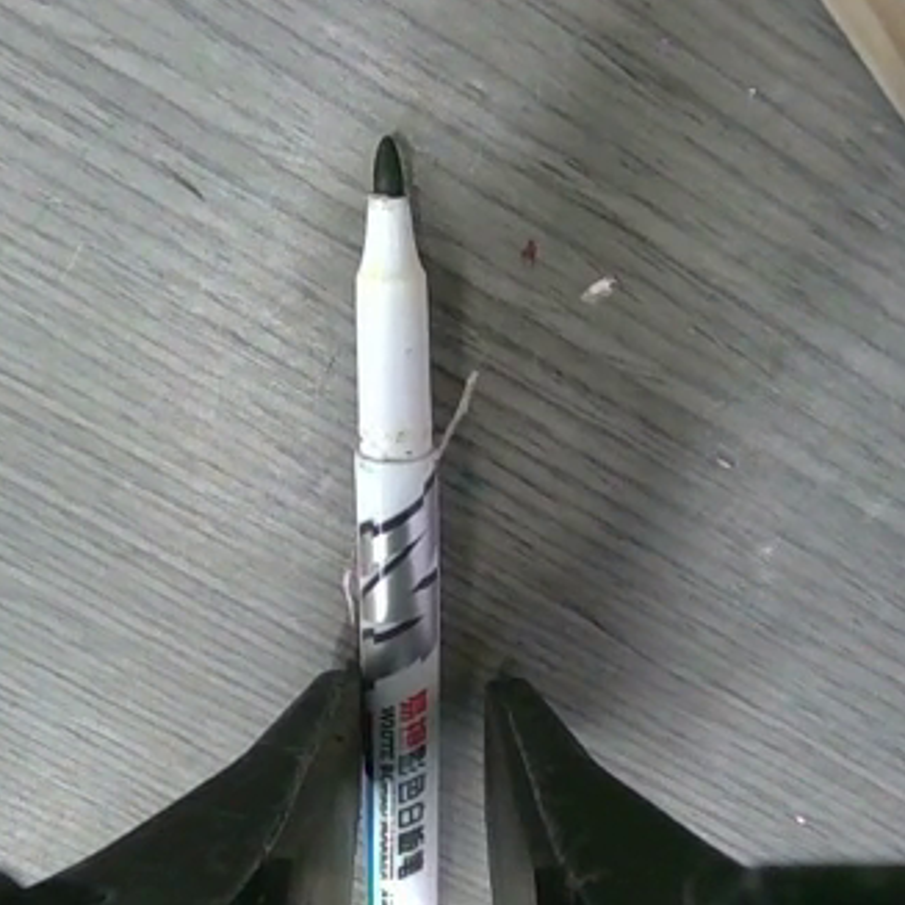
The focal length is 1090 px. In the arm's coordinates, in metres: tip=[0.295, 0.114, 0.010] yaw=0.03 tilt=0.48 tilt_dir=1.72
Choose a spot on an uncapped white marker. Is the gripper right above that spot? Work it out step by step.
Uncapped white marker: pixel (386, 363)
Spot straight below the gripper: (420, 698)
Offset right in the image: about -0.004 m
Offset up in the image: about 0.048 m
Image right, in the arm's axes = (cos(yaw), sin(yaw)) = (cos(0.03), sin(0.03)) = (1.000, 0.030)
Image up, in the arm's axes = (-sin(yaw), cos(yaw)) = (-0.030, 1.000)
Move = offset right * image right + offset up * image up = -0.004 * (1.000, 0.030) + 0.048 * (-0.030, 1.000) = (-0.005, 0.048) m
Goal = tip + move = (0.295, 0.114) + (-0.005, 0.048) = (0.290, 0.162) m
Distance to move = sqrt((-0.005)^2 + 0.048^2) = 0.048 m
Lined up (within 0.02 m)? 0.048 >= 0.02, so no
